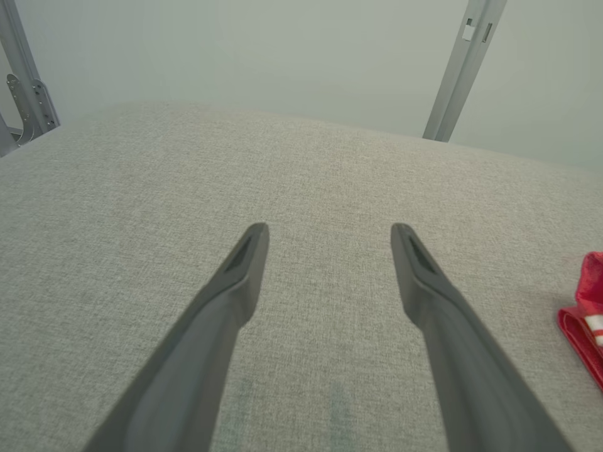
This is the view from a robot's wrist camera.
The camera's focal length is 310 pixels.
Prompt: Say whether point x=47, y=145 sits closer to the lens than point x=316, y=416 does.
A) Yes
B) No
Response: B)

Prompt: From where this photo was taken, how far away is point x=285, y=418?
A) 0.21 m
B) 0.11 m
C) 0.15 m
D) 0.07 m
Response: C)

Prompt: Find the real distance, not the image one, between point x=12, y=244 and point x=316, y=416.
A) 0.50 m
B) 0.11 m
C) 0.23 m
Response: C)

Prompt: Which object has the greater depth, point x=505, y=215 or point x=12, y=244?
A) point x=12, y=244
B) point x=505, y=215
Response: B)

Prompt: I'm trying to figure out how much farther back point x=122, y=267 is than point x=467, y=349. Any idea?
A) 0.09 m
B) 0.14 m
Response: B)

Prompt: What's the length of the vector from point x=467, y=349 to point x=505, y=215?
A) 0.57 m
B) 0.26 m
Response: B)

